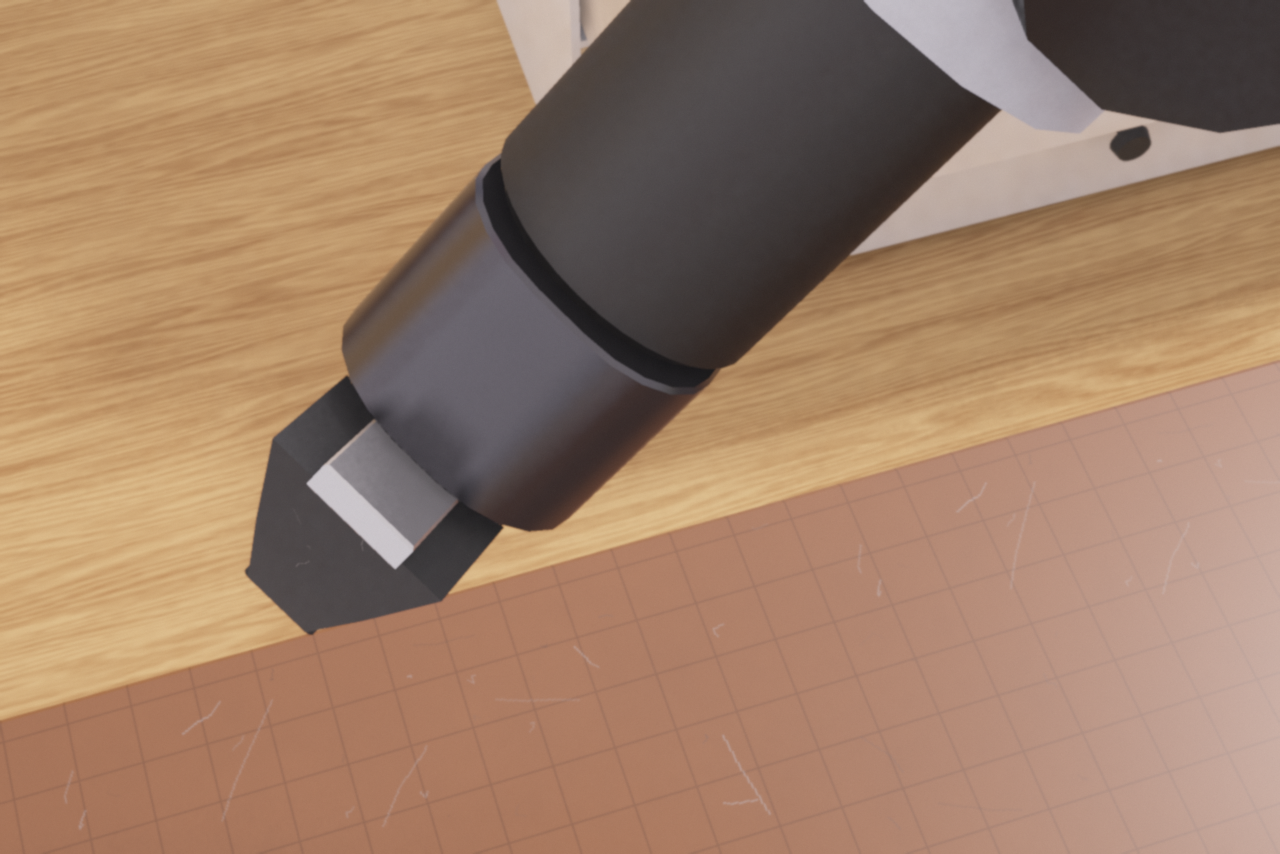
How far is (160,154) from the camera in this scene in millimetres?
1563

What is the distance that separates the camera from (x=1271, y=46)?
0.316 meters

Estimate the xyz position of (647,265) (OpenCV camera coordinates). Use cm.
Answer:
(0.1, -2.6, 35.6)

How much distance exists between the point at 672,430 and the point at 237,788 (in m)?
0.884

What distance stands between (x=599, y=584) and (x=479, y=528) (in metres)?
0.212

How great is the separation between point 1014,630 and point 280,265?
995 millimetres

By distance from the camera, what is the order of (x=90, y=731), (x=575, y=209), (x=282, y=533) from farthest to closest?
(x=90, y=731), (x=282, y=533), (x=575, y=209)

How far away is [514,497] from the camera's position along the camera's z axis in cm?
38.0

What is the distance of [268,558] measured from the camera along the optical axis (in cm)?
39.8

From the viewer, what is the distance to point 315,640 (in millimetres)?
592

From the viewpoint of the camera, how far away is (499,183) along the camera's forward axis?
0.375 m

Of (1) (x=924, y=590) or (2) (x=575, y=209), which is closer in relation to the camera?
(2) (x=575, y=209)

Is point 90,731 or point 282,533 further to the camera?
point 90,731

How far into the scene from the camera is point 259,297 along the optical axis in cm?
149.7

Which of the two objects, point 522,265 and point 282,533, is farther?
point 282,533

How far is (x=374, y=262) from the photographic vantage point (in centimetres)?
151.2

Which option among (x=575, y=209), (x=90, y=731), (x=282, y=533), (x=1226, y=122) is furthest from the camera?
(x=90, y=731)

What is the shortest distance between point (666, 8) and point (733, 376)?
1115 millimetres

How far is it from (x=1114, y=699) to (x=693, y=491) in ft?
2.749

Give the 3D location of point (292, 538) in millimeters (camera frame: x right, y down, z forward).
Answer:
(-61, 20, 385)

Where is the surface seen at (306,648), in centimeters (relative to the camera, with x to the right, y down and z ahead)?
(-9.0, 6.0, 59.1)

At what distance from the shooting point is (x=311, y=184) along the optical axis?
154.9cm

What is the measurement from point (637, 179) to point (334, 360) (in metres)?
1.136
